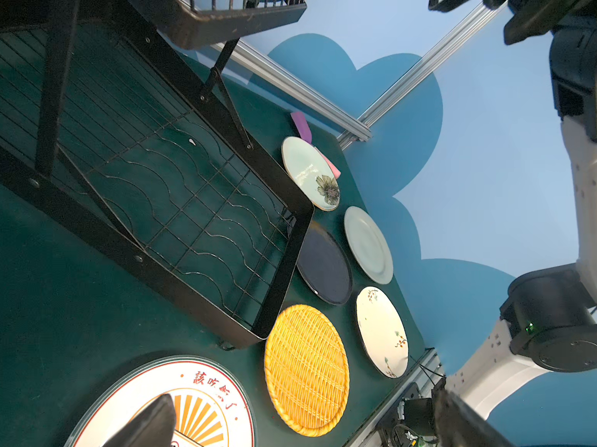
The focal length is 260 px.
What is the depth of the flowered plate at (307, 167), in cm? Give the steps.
Actual size ≈ 19.9 cm
Edges: (284, 139), (337, 204)
Apparent size = √((337 - 284)² + (204 - 139)²) = 84 px
Distance from the camera = focal length · actual size / apparent size = 260 · 19.9 / 84 = 61.6 cm
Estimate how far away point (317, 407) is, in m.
0.390
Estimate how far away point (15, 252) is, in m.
0.233
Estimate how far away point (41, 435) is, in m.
0.205
